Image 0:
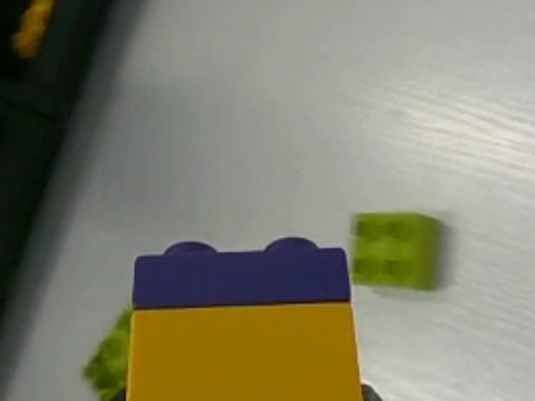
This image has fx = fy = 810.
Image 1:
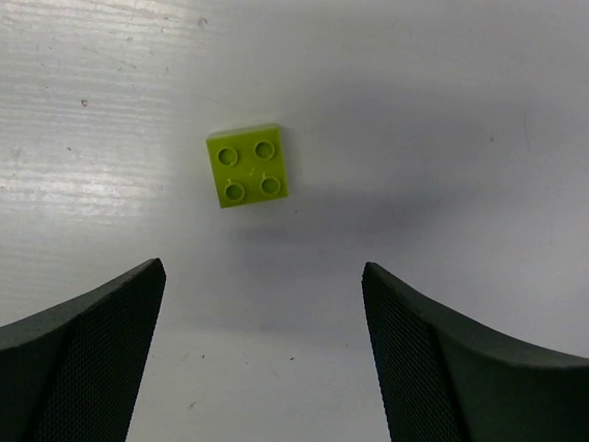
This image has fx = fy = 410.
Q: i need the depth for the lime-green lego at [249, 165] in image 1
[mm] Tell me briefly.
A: Looks like 177 mm.
